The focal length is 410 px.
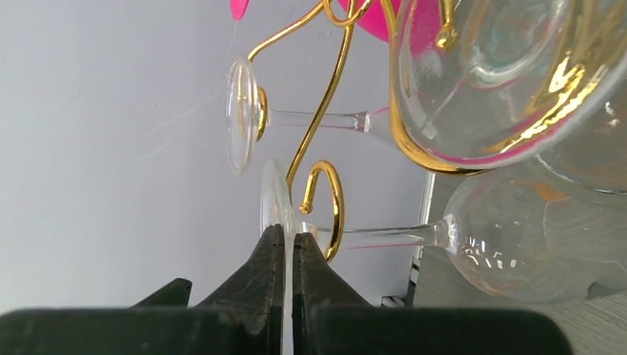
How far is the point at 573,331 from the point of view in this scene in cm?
40.4

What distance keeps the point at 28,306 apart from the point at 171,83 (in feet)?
1.151

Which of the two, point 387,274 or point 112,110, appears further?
point 387,274

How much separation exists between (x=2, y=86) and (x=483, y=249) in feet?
1.778

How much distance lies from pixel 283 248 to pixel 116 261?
51.1cm

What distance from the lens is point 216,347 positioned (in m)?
0.033

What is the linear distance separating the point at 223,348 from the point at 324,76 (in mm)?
602

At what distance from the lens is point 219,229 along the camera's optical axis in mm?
596

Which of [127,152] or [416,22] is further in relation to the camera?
[127,152]

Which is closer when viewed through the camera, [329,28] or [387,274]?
[329,28]

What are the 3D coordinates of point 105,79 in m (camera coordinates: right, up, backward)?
(-0.259, 0.122, -0.506)

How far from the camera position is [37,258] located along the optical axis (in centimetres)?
51.2

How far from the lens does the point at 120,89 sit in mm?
514

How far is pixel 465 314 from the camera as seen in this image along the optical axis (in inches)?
1.37

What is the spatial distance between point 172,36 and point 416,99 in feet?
1.656

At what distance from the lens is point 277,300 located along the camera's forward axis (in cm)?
8.4

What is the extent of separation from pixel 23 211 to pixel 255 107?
1.421 feet

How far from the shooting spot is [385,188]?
0.679m

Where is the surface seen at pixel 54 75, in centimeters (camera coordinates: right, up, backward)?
(-31.1, 12.3, -48.5)

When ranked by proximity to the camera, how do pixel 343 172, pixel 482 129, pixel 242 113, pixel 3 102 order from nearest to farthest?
pixel 482 129
pixel 242 113
pixel 3 102
pixel 343 172

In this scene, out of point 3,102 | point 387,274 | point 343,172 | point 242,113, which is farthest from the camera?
point 387,274

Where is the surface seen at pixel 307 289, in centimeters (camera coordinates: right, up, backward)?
(-0.1, -2.5, -8.9)

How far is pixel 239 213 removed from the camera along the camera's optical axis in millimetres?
603
